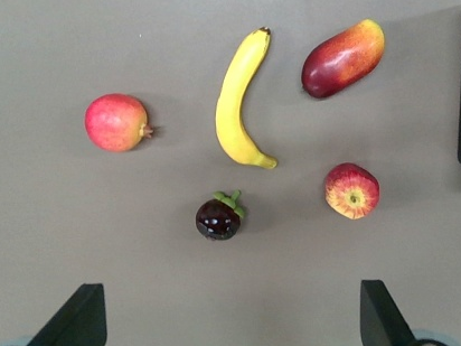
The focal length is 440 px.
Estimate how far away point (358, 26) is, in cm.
53.9
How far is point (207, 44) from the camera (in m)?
0.585
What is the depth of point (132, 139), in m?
0.562
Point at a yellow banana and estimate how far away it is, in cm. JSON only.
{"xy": [238, 94], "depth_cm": 57.1}
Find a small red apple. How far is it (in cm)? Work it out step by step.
Position in the image: (351, 192)
Opposite edges: (325, 178), (376, 203)
Apparent span = sqrt((376 - 325)^2 + (203 - 178)^2) = 57 px
Real span ≈ 7.3 cm
Depth = focal length * real span / apparent span = 440 * 7.3 / 57 = 56.4 cm
